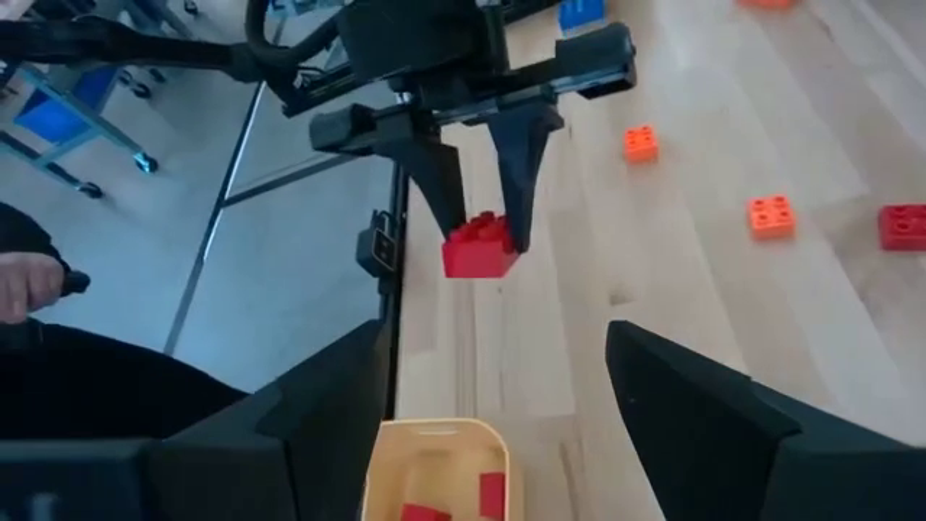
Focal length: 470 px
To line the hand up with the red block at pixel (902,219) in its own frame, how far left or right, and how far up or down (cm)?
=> 34.0 cm to the right / 4.7 cm down
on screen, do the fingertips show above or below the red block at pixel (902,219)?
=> below
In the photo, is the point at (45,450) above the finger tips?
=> no
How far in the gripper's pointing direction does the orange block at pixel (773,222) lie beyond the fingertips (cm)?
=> ~30.3 cm
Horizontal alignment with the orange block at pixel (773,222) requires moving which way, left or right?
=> right
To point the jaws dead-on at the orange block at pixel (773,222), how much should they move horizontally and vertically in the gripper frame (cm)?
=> 26.5 cm to the right / 6.1 cm down
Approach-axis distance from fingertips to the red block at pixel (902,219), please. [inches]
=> ~10.4 in
